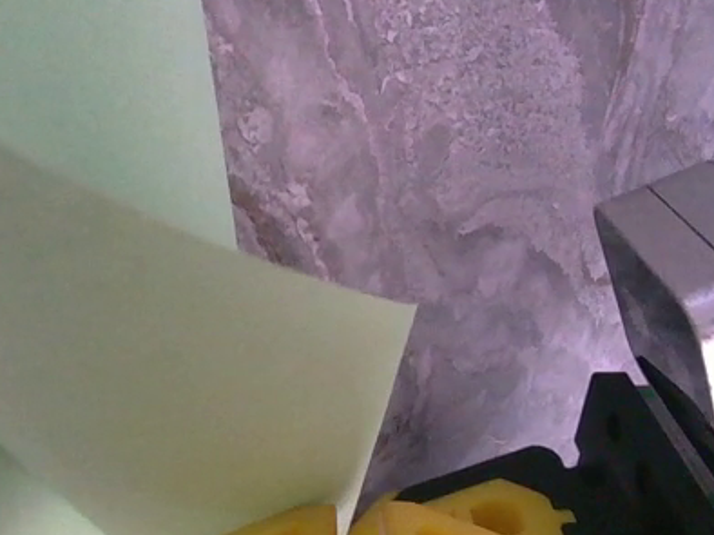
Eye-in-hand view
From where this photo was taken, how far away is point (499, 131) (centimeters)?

roughly 16.8 centimeters

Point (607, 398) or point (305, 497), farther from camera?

point (607, 398)

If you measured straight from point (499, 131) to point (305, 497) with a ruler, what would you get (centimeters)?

roughly 10.5 centimeters

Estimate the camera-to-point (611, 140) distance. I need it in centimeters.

roughly 22.5 centimeters

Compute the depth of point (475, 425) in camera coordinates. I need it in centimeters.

roughly 19.9 centimeters

